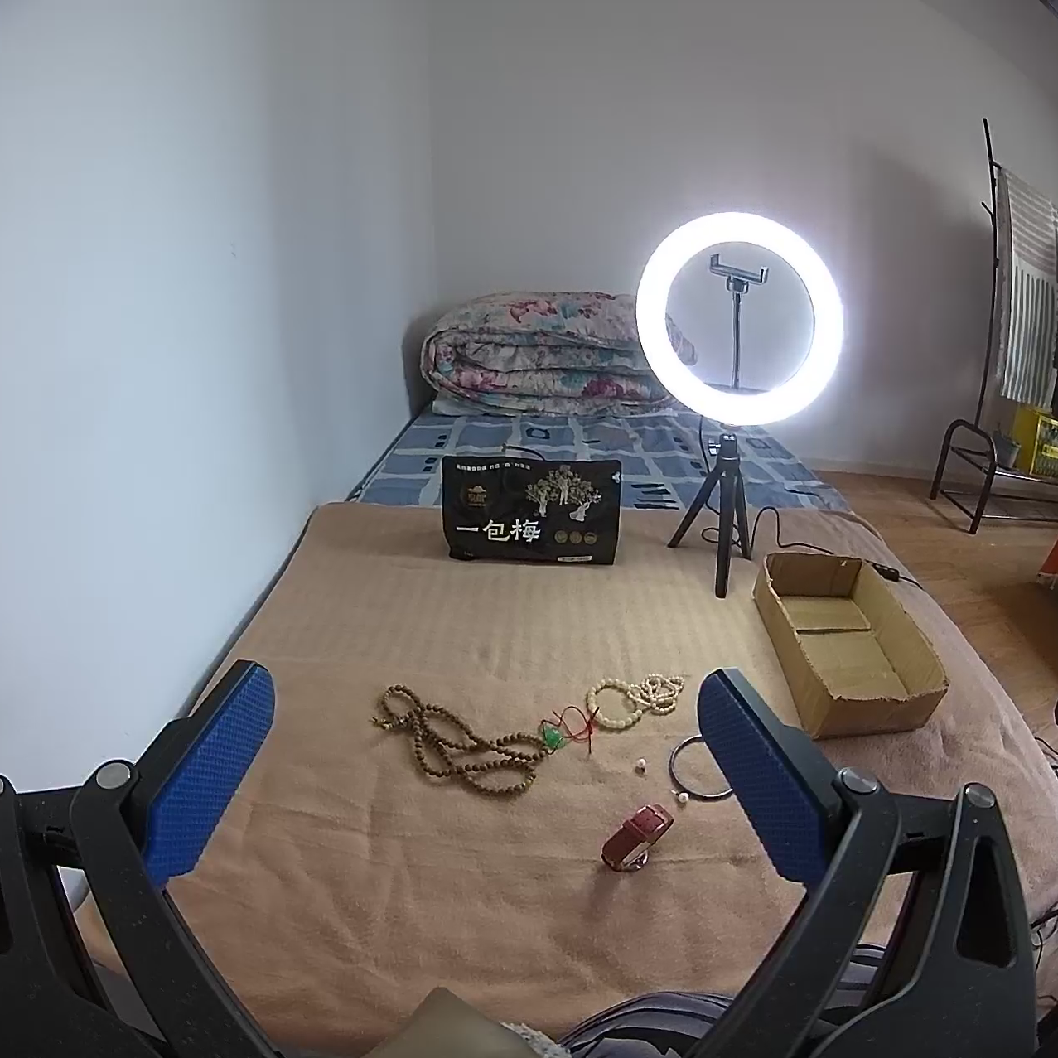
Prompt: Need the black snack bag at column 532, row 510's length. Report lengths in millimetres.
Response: 236 millimetres

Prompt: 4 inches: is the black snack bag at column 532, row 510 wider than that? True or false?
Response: true

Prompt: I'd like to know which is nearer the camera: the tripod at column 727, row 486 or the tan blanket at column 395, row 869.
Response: the tan blanket

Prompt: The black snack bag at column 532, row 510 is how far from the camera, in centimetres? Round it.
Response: 67 centimetres

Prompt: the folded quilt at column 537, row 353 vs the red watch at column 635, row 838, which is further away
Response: the folded quilt

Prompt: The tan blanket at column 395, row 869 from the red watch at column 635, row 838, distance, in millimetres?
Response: 177 millimetres

